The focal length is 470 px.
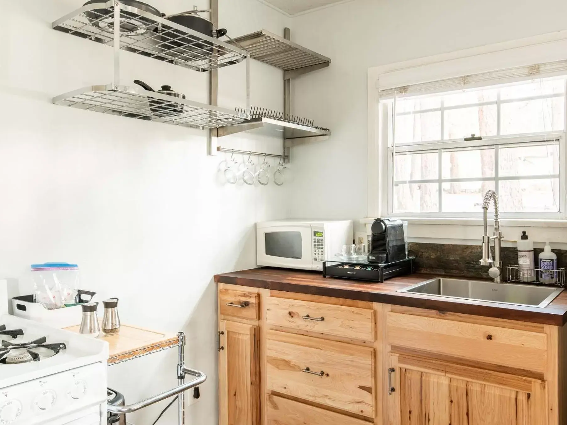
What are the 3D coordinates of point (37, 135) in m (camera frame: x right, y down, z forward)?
(-0.97, -0.31, 1.89)

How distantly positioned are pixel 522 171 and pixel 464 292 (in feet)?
2.28

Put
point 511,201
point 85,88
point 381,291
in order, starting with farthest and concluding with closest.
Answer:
point 511,201
point 381,291
point 85,88

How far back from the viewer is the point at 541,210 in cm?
237

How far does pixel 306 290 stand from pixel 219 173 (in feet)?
2.86

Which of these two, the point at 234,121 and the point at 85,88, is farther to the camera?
the point at 234,121

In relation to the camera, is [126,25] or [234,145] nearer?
[126,25]

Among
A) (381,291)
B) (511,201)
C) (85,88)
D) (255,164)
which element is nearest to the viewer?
(85,88)

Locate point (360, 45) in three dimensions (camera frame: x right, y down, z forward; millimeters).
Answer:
(470, -1023, 2888)

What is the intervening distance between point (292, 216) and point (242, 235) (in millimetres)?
506

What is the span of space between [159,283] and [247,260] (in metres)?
0.65

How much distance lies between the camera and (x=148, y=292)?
2315 mm

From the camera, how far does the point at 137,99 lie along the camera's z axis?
6.24 ft

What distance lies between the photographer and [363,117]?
9.41 ft

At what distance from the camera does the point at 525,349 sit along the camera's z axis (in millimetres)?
1702

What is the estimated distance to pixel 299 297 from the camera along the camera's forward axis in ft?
7.53

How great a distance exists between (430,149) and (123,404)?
203 centimetres

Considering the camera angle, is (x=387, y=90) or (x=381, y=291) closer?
(x=381, y=291)

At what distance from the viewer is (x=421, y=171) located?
2.76 metres

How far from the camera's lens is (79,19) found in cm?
189

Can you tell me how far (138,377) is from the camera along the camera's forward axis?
226 cm

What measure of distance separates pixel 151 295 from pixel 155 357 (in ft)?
1.02

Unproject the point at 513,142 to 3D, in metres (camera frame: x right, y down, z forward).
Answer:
(1.20, -0.37, 2.45)
